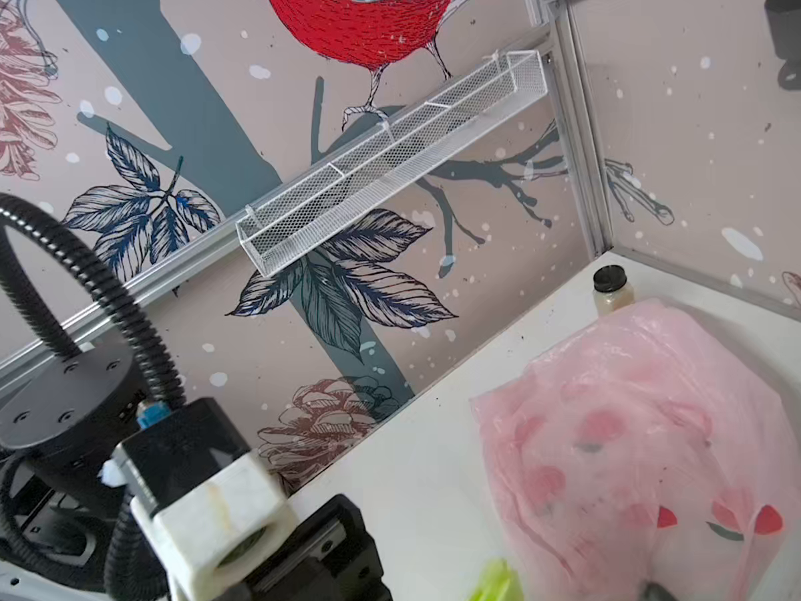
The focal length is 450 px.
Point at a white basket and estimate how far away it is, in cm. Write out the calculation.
Location: (324, 200)
Endpoints: (245, 249), (539, 56)
Apparent size = √((539 - 245)² + (249 - 56)²) = 352 px
Actual size ≈ 45.7 cm
Distance = focal length × actual size / apparent size = 450 × 45.7 / 352 = 58.4 cm
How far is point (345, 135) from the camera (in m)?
0.632
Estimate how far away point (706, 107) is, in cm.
58.3
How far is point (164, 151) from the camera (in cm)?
55.3
